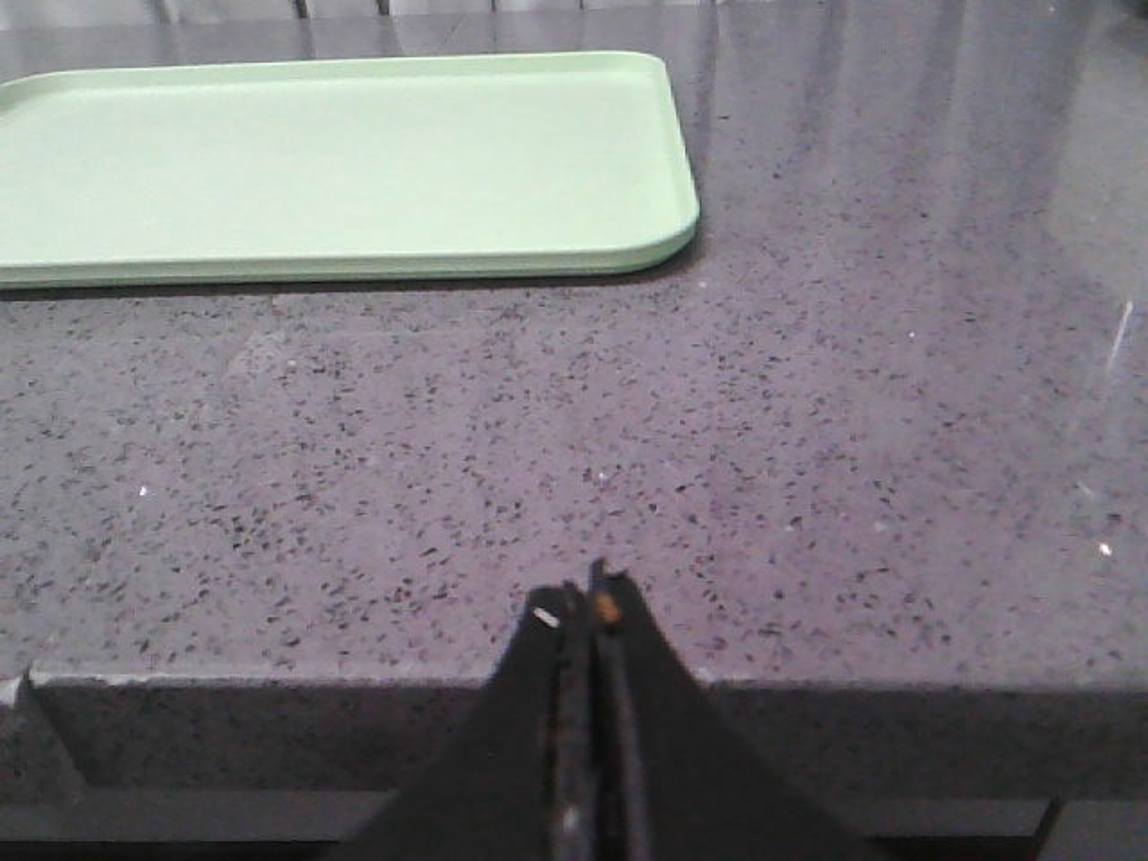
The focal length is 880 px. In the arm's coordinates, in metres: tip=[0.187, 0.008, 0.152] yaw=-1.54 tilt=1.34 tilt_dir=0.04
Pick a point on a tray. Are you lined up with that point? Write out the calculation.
Tray: pixel (583, 126)
Going straight down, the gripper lands at: (613, 854)
Gap right in the image ≈ 0.001 m
Gap up in the image ≈ 0.362 m
Image right, in the arm's axes = (cos(yaw), sin(yaw)) = (cos(-1.54), sin(-1.54)) = (0.031, -1.000)
Image up, in the arm's axes = (-sin(yaw), cos(yaw)) = (1.000, 0.031)
Move = gap right × image right + gap up × image up = 0.001 × (0.031, -1.000) + 0.362 × (1.000, 0.031) = (0.362, 0.010) m
New position = tip + move = (0.187, 0.008) + (0.362, 0.010) = (0.549, 0.018) m
Length of the move = √(0.362² + 0.010²) = 0.362 m
Lined up (within 0.02 m)? 0.362 ≥ 0.02, so no
